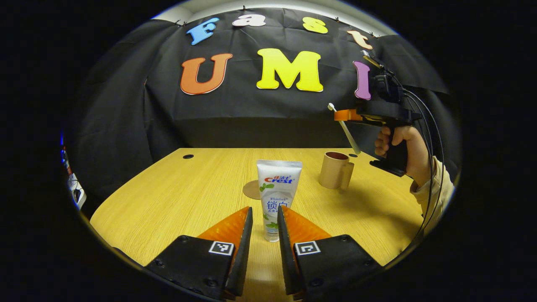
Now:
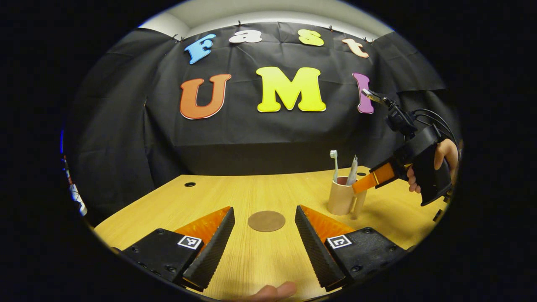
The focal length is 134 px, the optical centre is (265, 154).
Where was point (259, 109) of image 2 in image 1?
[258, 86]
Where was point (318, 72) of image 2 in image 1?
[318, 56]
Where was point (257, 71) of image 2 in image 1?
[259, 52]
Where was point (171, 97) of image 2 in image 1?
[172, 75]
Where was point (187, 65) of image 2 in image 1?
[189, 46]
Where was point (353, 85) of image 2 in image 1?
[352, 72]
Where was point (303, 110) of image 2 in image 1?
[301, 89]
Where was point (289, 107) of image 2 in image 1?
[287, 86]
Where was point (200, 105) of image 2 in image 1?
[200, 82]
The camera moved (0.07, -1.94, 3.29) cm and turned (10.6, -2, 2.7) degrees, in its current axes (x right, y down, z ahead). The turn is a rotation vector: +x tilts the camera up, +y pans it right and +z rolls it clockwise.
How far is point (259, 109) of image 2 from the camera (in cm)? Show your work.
Same point in image 1: (258, 86)
Lens distortion: too large to triangulate
Estimated depth ≈ 59.5 cm
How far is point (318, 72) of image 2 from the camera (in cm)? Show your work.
Same point in image 1: (318, 56)
Lens distortion: too large to triangulate
Estimated depth ≈ 56.4 cm
